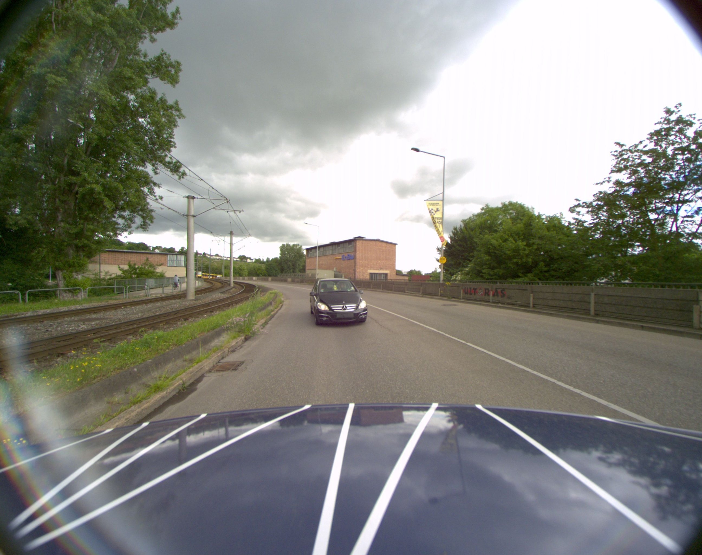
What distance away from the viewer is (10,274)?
1534 cm

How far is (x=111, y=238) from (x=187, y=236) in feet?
20.7

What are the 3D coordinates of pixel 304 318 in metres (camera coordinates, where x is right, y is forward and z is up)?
(-2.04, 10.57, -1.63)

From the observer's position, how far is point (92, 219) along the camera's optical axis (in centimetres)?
1624

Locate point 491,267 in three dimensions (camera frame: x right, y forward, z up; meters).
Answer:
(10.75, 19.05, 0.97)

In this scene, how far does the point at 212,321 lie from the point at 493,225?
28.3 metres

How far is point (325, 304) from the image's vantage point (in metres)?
8.03

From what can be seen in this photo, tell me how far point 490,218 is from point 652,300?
28.2 m

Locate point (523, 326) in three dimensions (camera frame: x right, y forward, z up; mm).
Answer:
(5418, 7790, -1451)

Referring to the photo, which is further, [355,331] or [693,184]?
[693,184]

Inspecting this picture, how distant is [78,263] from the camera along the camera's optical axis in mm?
15958

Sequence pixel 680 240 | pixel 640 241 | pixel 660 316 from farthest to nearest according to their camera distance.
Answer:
1. pixel 640 241
2. pixel 680 240
3. pixel 660 316

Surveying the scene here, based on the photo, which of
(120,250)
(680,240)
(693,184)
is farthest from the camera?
(120,250)

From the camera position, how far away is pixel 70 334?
752 centimetres

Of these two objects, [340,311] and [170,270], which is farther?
[170,270]

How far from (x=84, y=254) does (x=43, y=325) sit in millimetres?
10882

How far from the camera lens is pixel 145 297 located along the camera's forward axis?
1855cm

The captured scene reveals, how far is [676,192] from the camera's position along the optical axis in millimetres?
9764

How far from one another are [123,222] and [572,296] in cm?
2637

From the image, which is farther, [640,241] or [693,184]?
[640,241]

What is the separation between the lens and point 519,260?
682 inches

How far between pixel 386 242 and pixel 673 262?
42.5m

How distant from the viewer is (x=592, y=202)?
12514 millimetres
